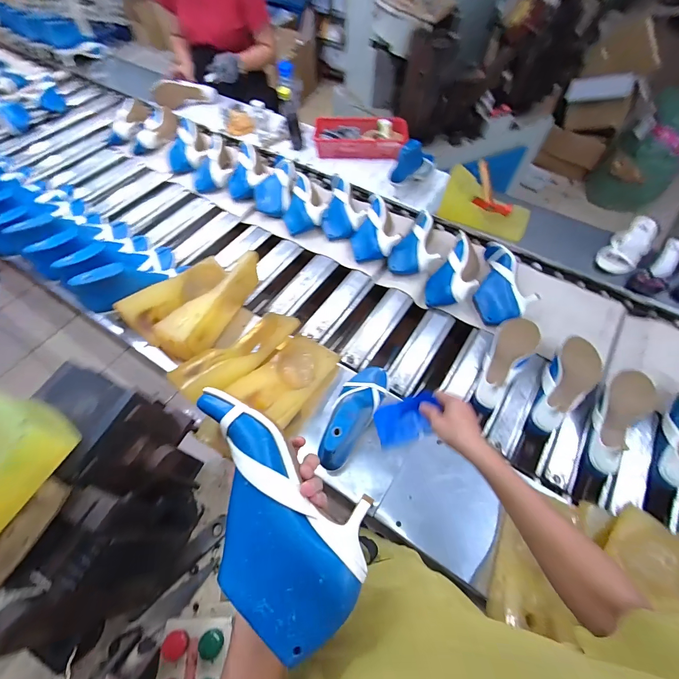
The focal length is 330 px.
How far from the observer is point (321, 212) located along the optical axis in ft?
3.44

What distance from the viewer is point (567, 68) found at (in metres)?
1.28

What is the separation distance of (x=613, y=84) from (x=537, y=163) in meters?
0.53

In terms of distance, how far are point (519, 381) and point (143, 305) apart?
0.94 m

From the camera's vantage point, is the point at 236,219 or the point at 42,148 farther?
the point at 42,148

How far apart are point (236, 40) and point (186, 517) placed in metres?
1.62

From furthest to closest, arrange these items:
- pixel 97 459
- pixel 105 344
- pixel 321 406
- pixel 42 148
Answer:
pixel 105 344 > pixel 42 148 > pixel 321 406 > pixel 97 459

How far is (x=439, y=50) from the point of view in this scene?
40.28 inches

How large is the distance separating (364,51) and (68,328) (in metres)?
1.87

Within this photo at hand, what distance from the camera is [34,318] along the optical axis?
1754mm

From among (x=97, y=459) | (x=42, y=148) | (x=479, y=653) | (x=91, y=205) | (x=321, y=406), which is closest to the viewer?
(x=479, y=653)

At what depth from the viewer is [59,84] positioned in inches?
55.32

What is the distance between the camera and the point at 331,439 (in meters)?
0.59

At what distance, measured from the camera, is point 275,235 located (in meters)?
1.10

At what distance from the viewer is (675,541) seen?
0.59 meters

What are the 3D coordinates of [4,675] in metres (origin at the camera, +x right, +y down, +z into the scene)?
(-0.632, 0.635, 0.622)

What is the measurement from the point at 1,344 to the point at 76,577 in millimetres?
1962

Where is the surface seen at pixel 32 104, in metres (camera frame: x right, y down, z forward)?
(-1.271, -0.975, 1.364)

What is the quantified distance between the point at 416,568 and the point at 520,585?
272 mm

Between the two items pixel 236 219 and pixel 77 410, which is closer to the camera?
pixel 77 410

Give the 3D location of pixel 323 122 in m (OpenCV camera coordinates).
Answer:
(-0.058, -0.795, 1.207)

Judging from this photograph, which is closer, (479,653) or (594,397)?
(479,653)

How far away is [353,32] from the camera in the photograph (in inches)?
51.80
